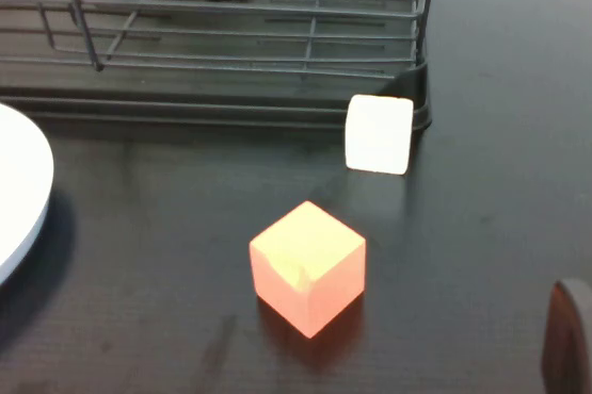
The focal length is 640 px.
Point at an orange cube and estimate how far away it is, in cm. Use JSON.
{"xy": [307, 266], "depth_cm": 28.5}
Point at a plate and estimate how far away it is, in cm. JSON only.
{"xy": [16, 192], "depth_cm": 34.4}
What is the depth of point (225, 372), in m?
0.288
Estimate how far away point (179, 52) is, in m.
0.447
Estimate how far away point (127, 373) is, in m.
0.286
